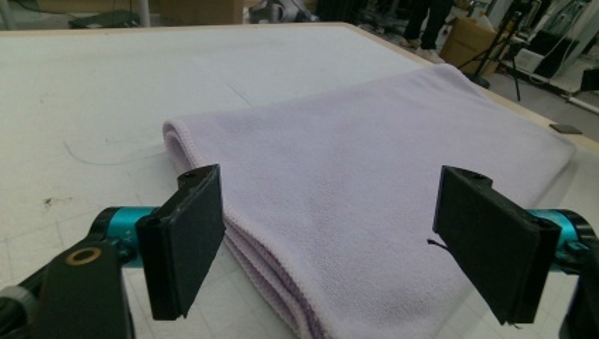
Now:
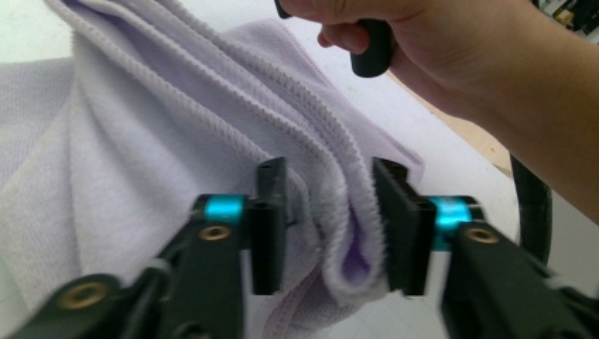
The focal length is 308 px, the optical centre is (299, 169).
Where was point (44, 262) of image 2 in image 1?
[338, 169]
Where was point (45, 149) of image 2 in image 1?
[319, 124]
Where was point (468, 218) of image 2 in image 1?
on the gripper
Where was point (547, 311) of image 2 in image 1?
on the gripper
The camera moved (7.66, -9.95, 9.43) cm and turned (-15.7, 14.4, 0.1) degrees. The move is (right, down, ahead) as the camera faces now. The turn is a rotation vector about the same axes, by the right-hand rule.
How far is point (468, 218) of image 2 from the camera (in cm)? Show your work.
Same point in image 1: it moves with the camera, so can't triangulate
Depth by eye ≈ 7.8 cm
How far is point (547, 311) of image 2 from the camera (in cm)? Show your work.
Same point in image 1: it moves with the camera, so can't triangulate
Depth by eye ≈ 4.8 cm
